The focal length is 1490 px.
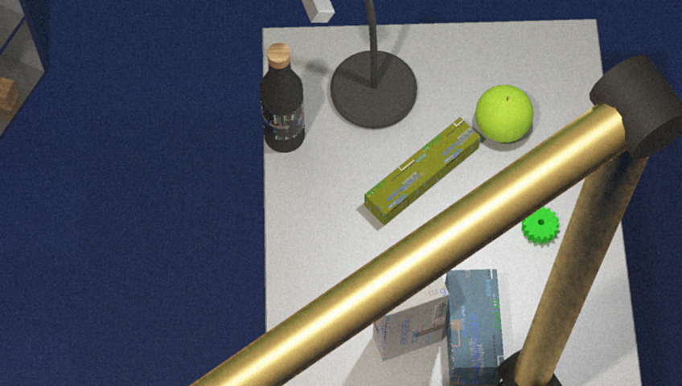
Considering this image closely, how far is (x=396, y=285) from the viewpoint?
4.135ft

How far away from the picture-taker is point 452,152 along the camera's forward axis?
2.116m

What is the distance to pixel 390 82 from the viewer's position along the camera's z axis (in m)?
2.189

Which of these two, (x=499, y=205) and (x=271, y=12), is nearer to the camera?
(x=499, y=205)

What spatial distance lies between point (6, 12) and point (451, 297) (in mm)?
1267

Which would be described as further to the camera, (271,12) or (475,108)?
(271,12)

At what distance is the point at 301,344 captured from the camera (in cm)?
127.0

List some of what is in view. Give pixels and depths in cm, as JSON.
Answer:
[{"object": "gear", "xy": [540, 226], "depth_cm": 208.6}]

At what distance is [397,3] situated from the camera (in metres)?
3.129

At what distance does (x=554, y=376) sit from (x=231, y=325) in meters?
1.069

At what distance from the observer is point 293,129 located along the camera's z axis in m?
2.104

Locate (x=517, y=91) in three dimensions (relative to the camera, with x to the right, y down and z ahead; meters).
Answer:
(0.252, -0.145, 2.121)

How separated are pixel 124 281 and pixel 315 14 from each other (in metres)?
1.127

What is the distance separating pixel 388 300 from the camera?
1.265m

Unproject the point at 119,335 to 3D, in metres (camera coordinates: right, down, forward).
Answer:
(-0.418, 0.269, 2.808)

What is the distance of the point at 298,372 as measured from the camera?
50.60 inches

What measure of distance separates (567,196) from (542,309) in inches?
20.18
